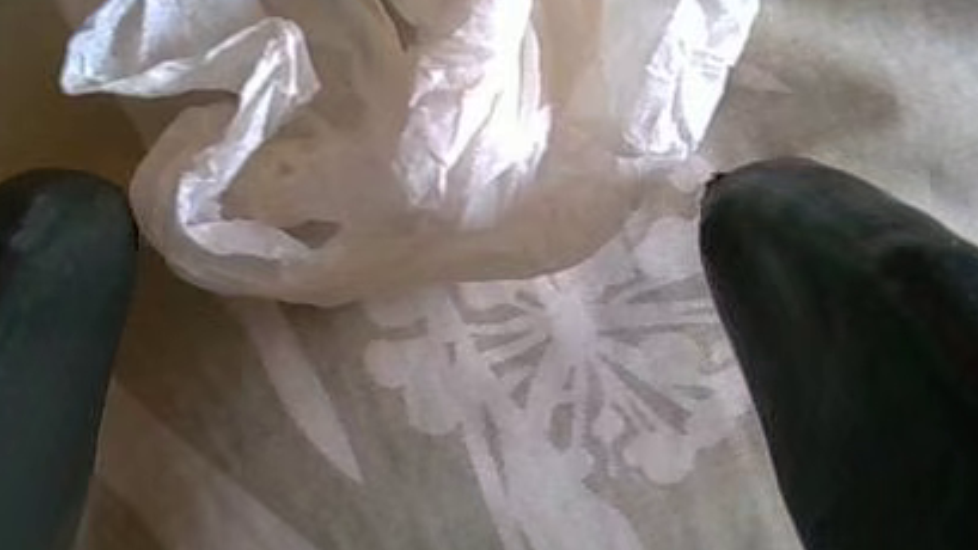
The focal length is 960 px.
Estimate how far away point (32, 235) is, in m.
0.077
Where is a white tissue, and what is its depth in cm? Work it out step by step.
Location: (455, 58)
Edge pixels: (156, 140), (755, 12)
Apparent size = √((755 - 156)² + (140 - 12)²) = 613 px
Actual size ≈ 6.7 cm
Distance = focal length × actual size / apparent size = 960 × 6.7 / 613 = 10.5 cm
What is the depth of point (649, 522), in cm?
14.8
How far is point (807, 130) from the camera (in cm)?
12.9
